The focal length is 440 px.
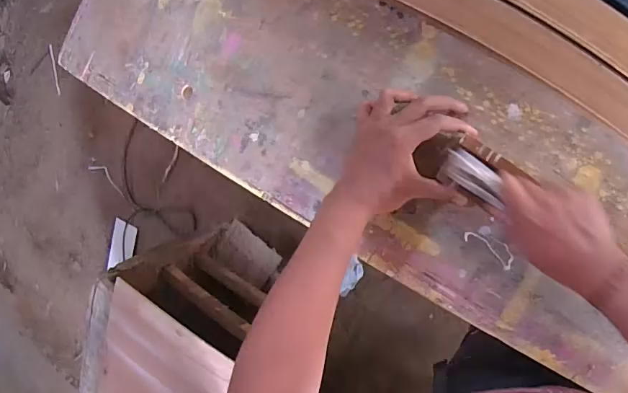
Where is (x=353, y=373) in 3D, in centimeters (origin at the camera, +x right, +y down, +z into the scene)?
(11.5, 58.5, 139.8)

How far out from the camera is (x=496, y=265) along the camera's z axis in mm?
500

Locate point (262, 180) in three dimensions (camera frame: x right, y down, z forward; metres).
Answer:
(-0.069, -0.022, 0.586)

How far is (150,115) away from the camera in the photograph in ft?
2.062

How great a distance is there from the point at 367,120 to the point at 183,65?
291mm

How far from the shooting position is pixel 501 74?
1.570ft

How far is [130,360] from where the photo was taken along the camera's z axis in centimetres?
83.5

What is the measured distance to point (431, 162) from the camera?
502 mm

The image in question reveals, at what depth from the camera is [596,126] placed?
44.6cm

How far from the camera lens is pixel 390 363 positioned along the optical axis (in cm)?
139.7

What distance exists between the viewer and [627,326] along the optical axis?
12.68 inches

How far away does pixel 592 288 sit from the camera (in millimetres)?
346

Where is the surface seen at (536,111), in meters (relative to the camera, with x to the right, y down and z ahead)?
(0.253, -0.108, 0.468)
